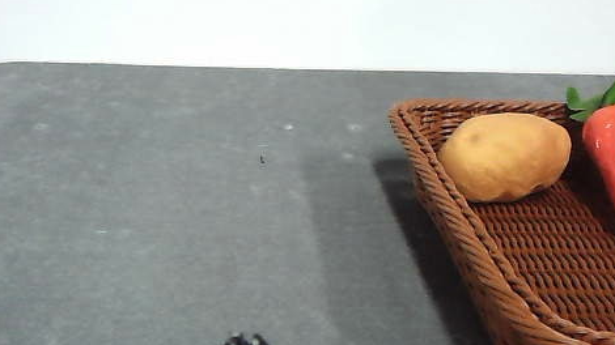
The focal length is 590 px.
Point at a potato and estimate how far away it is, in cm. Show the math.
Pixel: (504, 154)
Edge pixels: (504, 113), (504, 201)
Span in the image = 201 − 113 = 88 px
Physical span ≈ 6.2 cm
Distance = focal length × physical span / span in the image = 590 × 6.2 / 88 = 41.6 cm
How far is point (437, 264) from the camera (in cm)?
37.7
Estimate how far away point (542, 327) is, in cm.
23.0
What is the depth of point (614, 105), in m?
0.418
